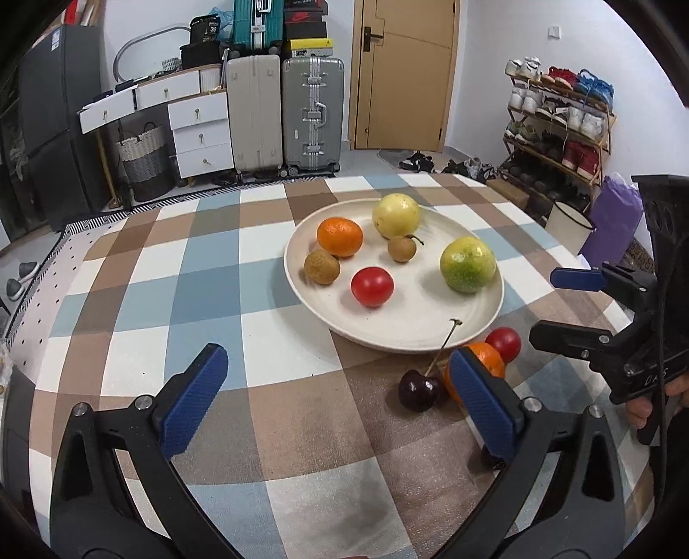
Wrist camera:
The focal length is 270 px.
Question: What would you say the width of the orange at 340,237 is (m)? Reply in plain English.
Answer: In reality, the orange at 340,237 is 0.049 metres wide.

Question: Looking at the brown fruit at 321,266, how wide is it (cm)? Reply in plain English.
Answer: Width-wise, the brown fruit at 321,266 comes in at 3.5 centimetres.

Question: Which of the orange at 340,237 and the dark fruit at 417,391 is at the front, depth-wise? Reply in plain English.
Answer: In the depth comparison of the orange at 340,237 and the dark fruit at 417,391, the closer one is the dark fruit.

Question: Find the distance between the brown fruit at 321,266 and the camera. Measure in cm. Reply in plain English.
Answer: From the lens, the brown fruit at 321,266 is about 25.0 centimetres away.

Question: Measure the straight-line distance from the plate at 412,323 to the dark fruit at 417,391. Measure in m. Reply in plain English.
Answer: Straight-line distance, the plate at 412,323 to the dark fruit at 417,391: 0.079 metres.

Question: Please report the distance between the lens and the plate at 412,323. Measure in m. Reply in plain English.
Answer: The plate at 412,323 is at a depth of 0.235 metres.

